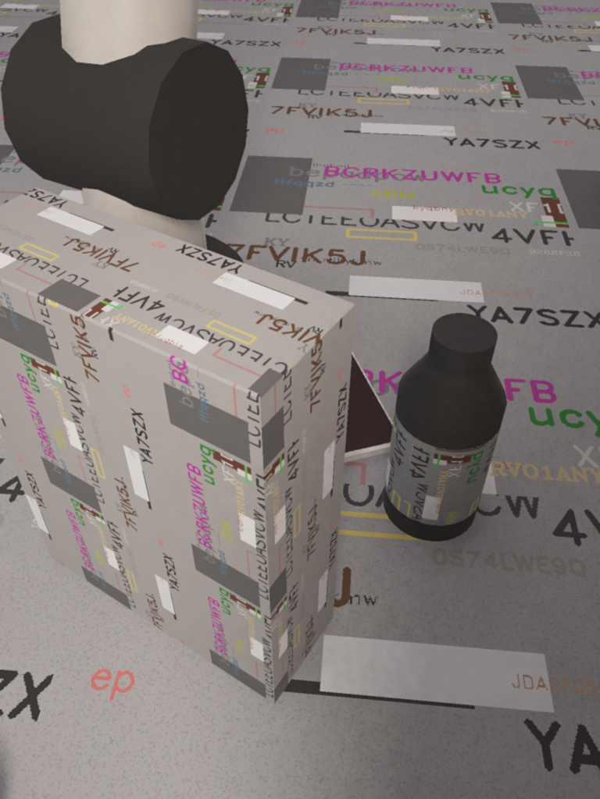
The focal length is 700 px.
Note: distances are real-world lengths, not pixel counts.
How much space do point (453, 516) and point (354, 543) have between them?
0.057 metres

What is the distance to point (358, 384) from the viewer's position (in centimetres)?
47.5

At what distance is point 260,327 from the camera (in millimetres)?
214

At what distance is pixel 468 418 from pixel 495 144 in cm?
55.4

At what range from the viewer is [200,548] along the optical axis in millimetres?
269

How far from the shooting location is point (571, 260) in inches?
23.85

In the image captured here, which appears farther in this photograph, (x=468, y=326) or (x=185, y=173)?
(x=185, y=173)

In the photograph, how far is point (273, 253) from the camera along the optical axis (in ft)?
2.008

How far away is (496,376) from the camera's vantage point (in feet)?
1.115

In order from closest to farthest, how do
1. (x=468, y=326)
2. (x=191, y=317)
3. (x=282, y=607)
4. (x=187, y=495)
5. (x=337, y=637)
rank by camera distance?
(x=191, y=317) → (x=187, y=495) → (x=282, y=607) → (x=468, y=326) → (x=337, y=637)

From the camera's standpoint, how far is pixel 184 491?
24.9 cm

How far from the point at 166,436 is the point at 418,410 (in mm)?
146

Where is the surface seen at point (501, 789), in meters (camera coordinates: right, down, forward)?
(0.086, 0.166, 0.299)

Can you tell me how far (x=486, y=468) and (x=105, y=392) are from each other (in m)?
0.209

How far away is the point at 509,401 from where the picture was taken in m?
0.475

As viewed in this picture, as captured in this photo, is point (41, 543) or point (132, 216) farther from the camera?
point (132, 216)

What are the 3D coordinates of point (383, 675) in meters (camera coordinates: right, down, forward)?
(0.040, 0.132, 0.335)

